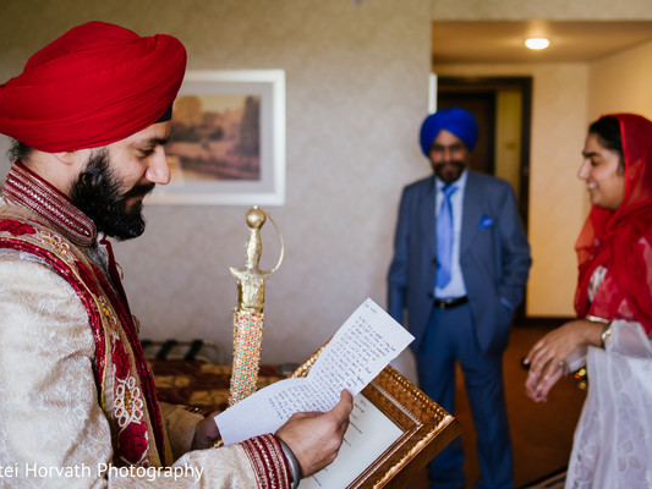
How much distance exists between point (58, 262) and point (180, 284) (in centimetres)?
326

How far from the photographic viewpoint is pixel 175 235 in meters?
4.22

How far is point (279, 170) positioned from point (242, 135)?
0.35 metres

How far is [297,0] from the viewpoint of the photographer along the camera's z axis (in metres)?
4.02

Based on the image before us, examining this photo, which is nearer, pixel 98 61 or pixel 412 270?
pixel 98 61

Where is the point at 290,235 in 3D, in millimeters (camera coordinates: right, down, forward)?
(-242, -62, 4180)

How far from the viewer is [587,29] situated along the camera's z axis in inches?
185

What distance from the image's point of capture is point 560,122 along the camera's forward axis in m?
6.67

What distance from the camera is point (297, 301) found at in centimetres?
425

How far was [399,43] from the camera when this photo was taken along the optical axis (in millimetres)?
3996

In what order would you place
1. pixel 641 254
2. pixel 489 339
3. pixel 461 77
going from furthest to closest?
pixel 461 77
pixel 489 339
pixel 641 254

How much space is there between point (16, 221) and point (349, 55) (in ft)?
10.7

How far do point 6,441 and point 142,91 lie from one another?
66 centimetres

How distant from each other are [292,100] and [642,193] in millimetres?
2383

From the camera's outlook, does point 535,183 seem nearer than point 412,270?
No

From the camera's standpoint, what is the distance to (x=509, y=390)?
4897 mm

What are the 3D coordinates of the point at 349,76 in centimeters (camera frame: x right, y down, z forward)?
(15, -111, 405)

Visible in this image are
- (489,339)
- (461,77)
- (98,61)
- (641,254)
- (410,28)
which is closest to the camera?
(98,61)

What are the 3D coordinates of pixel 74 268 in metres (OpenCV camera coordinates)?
(-0.44, 0.04, 1.07)

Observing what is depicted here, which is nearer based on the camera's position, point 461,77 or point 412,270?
point 412,270

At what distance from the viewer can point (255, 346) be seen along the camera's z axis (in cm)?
137

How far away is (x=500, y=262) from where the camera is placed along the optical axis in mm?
3300

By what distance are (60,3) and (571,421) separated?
14.7ft
